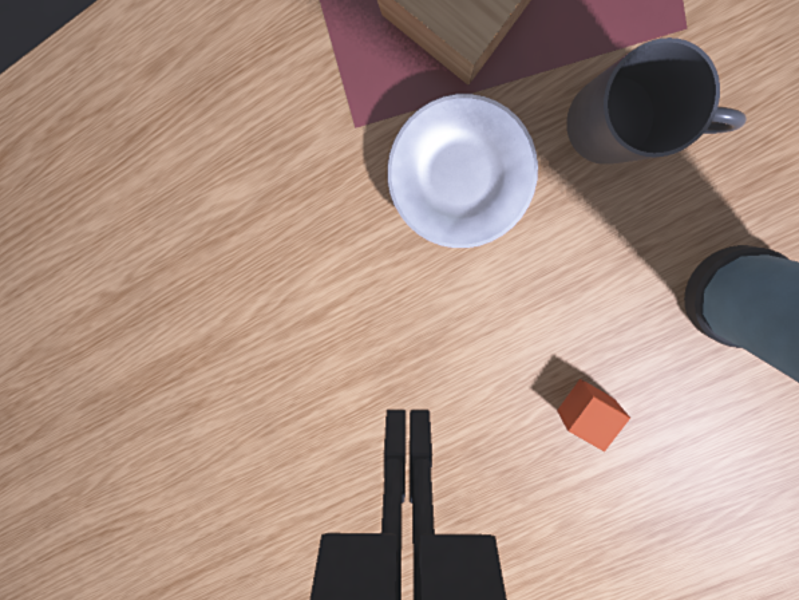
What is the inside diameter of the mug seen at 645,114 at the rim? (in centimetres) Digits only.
7
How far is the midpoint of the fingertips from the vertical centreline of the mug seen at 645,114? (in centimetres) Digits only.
20
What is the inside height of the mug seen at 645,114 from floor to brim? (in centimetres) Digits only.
9
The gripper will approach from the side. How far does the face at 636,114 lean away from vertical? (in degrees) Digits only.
90
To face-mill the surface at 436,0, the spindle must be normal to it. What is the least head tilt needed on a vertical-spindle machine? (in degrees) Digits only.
0
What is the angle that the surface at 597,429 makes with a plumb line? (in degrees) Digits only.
90
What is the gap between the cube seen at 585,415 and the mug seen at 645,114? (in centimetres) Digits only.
20
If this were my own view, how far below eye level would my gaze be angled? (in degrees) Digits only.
76
